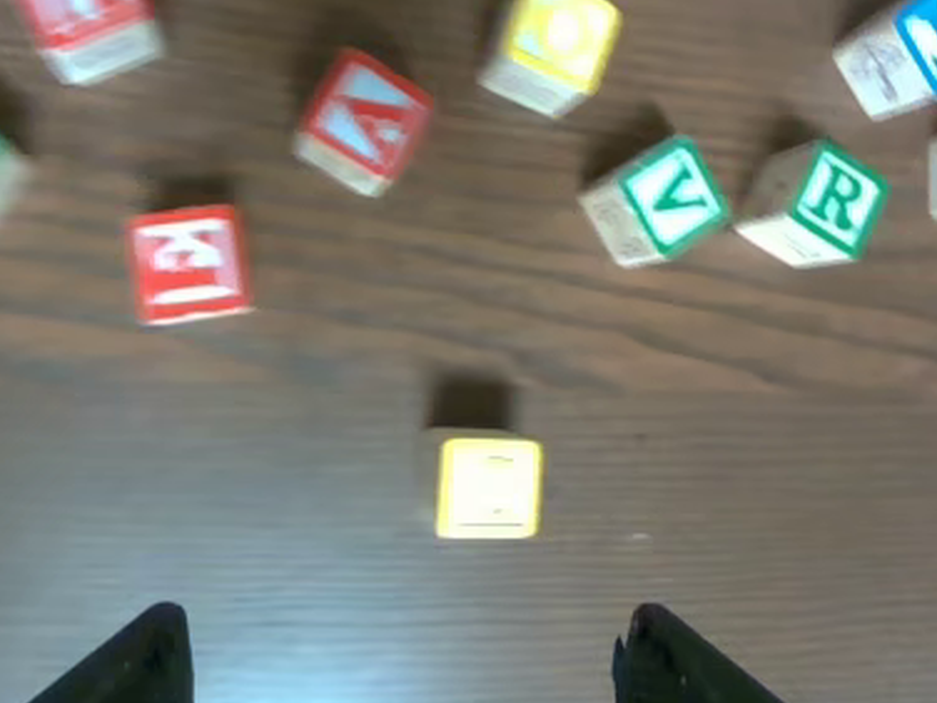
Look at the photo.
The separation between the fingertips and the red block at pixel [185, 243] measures 16.0 centimetres.
